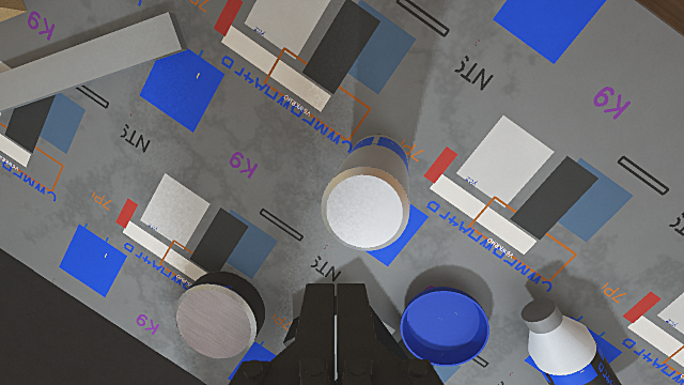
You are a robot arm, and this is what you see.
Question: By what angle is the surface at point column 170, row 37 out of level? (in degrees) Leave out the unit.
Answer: 1

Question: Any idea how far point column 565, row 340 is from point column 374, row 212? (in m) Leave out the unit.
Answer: 0.225

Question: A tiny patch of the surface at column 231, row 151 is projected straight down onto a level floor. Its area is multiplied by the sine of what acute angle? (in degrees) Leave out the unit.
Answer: 90

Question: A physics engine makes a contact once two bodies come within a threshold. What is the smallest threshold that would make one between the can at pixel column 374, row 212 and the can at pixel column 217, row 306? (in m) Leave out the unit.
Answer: 0.153

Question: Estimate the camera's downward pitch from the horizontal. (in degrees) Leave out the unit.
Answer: 71

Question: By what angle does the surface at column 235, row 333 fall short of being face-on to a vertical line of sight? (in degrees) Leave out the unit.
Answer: 0

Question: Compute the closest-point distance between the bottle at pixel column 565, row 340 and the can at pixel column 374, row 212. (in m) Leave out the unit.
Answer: 0.156

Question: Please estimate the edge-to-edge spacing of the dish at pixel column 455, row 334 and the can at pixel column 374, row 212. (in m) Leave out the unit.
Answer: 0.099

